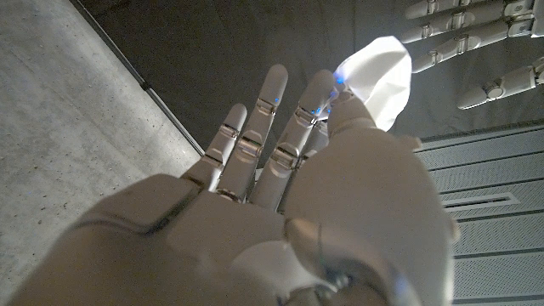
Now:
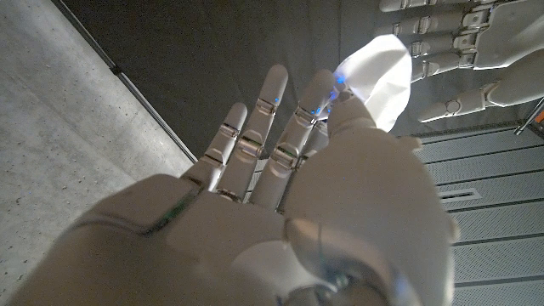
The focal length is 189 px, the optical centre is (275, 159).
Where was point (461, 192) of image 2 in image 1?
[495, 197]
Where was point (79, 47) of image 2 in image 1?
[114, 67]
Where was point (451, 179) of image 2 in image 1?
[483, 183]
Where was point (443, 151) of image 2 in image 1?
[471, 153]
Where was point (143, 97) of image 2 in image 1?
[168, 109]
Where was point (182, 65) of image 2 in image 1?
[203, 78]
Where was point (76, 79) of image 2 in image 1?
[112, 96]
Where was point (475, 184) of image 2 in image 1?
[511, 187]
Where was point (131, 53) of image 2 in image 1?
[158, 69]
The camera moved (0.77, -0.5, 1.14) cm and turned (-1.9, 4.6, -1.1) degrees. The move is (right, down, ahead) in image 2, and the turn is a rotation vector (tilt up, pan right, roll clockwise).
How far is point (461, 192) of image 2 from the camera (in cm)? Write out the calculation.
Same point in image 1: (495, 197)
Lens distortion: small
With the camera's turn undone = (495, 197) rotated by (1.9, -4.6, 1.1) degrees = (460, 191)
Shift in x = 460 - 461 = -1 px, too small to triangulate
Estimated depth ≈ 133.3 cm
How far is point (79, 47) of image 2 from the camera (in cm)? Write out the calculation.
Same point in image 1: (114, 67)
Lens distortion: small, but non-square pixels can throw off triangulation
Estimated depth ≈ 61.4 cm
